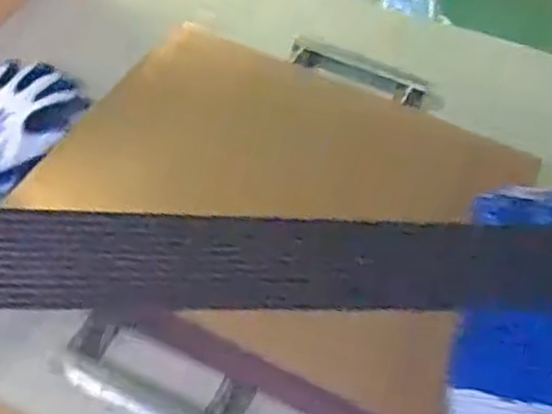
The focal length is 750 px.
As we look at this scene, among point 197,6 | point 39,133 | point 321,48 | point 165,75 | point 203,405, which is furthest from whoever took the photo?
point 197,6

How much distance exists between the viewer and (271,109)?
0.767 m

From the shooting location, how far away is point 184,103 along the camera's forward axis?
75.3 cm

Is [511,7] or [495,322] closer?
[495,322]

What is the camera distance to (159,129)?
0.751 metres

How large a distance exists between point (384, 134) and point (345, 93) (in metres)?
0.058

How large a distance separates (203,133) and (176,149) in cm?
3.2

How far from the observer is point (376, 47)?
103.7cm

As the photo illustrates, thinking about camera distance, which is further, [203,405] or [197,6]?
[197,6]

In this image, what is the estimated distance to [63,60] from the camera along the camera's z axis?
0.997m

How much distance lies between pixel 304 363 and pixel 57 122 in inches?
15.17

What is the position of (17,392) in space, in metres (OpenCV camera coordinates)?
(-0.237, 0.170, 0.682)

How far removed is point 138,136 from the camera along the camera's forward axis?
75.0cm

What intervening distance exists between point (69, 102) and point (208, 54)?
19.9 cm

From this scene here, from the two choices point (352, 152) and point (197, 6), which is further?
point (197, 6)

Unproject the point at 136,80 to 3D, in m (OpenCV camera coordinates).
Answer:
(-0.139, -0.126, 0.744)

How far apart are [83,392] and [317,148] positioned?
1.093 feet

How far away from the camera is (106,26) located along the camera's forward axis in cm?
103.2

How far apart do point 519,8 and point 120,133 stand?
1.751 m

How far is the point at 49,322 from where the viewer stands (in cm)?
68.9

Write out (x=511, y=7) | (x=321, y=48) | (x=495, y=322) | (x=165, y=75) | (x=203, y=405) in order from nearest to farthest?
(x=495, y=322) < (x=203, y=405) < (x=165, y=75) < (x=321, y=48) < (x=511, y=7)

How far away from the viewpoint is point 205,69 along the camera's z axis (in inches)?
29.48

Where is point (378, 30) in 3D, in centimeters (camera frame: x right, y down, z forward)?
(14.1, -24.4, 103.4)
